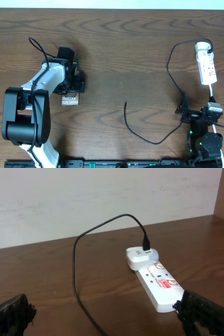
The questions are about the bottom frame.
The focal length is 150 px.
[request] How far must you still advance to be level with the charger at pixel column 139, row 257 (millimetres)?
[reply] 237 mm
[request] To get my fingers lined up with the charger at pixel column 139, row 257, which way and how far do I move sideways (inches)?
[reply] 3.3 in right
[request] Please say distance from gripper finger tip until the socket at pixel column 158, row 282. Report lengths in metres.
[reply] 0.242 m
